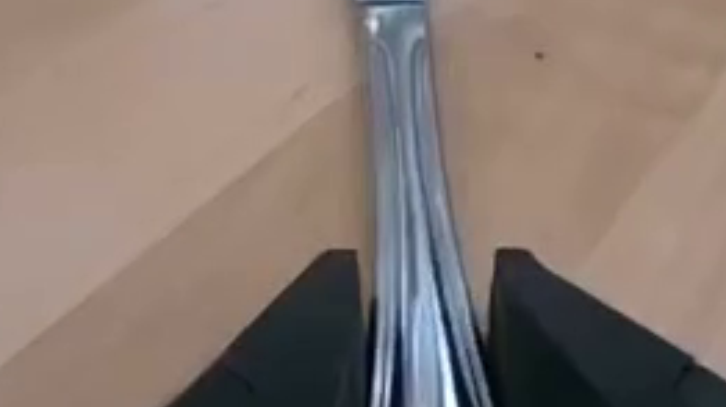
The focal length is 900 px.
In the depth comparison of pixel (x=101, y=17) and pixel (x=311, y=178), the closer one is pixel (x=311, y=178).
Along the camera's viewing axis, pixel (x=314, y=117) is eighteen centimetres out.
Between pixel (x=344, y=156) and pixel (x=148, y=17), the one that lies farther from the camera is pixel (x=148, y=17).
